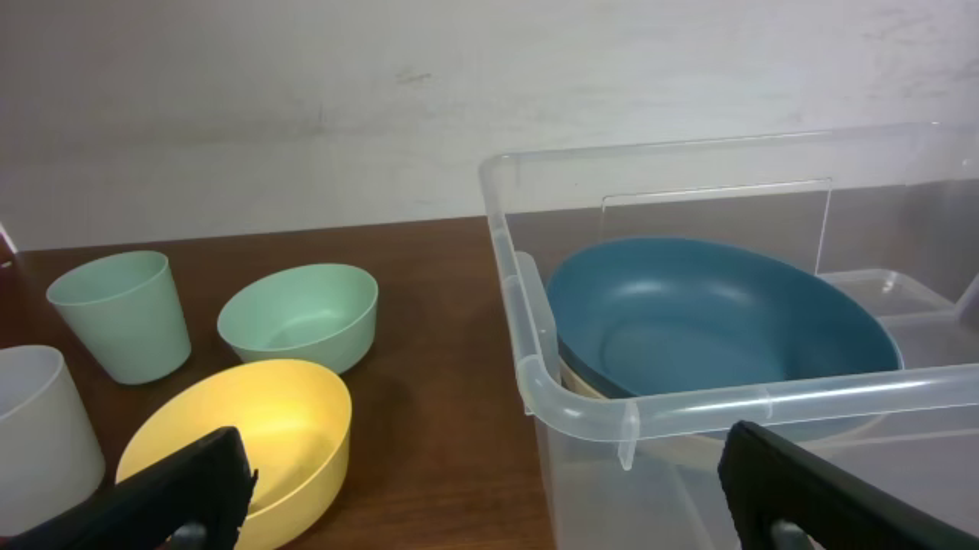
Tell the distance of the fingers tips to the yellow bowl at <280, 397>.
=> 26.3 centimetres.
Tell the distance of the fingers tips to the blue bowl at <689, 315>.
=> 32.2 centimetres.
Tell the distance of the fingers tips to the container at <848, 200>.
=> 44.4 centimetres.
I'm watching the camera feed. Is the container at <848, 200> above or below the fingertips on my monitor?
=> Above.
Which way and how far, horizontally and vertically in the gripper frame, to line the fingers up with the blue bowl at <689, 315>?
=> 15.1 centimetres right, 12.1 centimetres down.
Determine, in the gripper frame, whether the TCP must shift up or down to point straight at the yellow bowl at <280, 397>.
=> Down.
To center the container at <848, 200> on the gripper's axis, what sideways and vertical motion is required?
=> 29.7 centimetres right, 5.2 centimetres down.
